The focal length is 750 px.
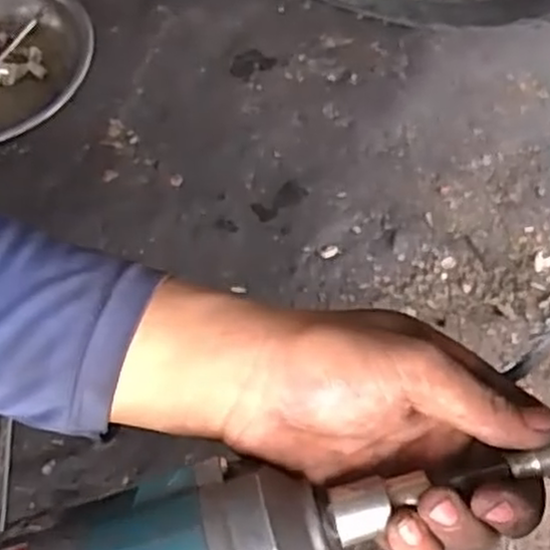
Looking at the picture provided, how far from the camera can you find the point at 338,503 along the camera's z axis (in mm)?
279

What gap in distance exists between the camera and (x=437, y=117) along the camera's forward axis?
2.253ft

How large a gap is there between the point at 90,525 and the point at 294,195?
0.429 m

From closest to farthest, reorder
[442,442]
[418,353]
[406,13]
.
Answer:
1. [418,353]
2. [442,442]
3. [406,13]

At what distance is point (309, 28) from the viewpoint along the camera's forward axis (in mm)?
738

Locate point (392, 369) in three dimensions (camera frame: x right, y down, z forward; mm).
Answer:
(41, 33, 263)

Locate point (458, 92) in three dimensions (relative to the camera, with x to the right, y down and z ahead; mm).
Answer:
(171, -170, 698)

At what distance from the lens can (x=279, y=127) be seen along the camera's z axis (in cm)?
69.4

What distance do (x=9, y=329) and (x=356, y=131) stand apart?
18.21 inches

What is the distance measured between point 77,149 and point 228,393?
0.474m

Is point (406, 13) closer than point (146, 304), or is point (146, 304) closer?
point (146, 304)

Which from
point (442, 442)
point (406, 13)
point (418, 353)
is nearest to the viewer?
point (418, 353)

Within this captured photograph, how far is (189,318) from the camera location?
290mm

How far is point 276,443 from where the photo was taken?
0.281 m

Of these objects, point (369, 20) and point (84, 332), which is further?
point (369, 20)

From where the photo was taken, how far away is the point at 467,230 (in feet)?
2.110

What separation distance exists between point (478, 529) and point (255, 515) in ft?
0.260

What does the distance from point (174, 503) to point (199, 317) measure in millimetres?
69

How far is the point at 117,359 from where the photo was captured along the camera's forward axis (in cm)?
28.9

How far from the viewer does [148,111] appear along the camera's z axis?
2.345 feet

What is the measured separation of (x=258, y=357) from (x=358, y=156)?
0.430 metres

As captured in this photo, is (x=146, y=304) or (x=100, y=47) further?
(x=100, y=47)

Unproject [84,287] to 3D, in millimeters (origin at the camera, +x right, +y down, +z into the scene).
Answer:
(-74, 5, 293)
